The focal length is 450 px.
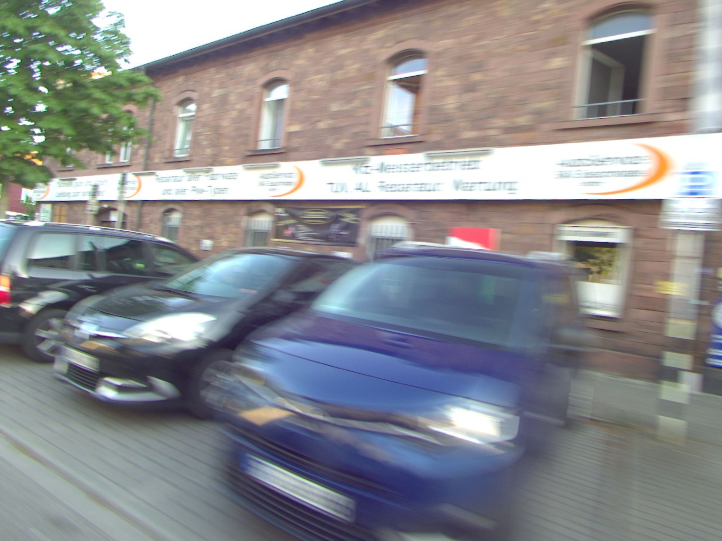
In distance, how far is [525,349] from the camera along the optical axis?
8.36ft

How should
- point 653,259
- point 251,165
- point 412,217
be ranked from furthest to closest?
point 251,165 → point 412,217 → point 653,259

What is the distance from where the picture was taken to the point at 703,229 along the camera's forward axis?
4.78 metres

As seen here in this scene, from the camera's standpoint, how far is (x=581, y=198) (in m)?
8.03

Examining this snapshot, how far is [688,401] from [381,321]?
19.4 ft

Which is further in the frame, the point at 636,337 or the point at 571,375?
the point at 636,337

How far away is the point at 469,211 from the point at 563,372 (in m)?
6.60

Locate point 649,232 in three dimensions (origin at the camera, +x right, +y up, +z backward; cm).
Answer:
(491, 63, -757)

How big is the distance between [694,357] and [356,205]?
24.2ft

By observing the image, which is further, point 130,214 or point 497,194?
point 130,214

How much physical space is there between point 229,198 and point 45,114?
4.95 metres

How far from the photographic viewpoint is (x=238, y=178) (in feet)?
44.1

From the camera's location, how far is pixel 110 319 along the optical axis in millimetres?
3763

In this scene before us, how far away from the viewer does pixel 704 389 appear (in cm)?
693

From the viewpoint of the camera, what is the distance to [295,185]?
12066 millimetres

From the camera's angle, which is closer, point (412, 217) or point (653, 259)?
point (653, 259)

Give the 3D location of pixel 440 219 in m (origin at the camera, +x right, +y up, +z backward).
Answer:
(1.74, 1.08, -9.79)

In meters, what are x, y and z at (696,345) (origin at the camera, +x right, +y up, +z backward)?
(5.33, -1.15, -7.00)

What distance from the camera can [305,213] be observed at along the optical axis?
39.6ft

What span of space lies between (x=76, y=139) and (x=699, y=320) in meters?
12.2

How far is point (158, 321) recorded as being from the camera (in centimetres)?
371

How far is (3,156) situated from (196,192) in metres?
6.22

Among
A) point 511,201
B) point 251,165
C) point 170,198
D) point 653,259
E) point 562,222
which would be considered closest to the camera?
point 653,259
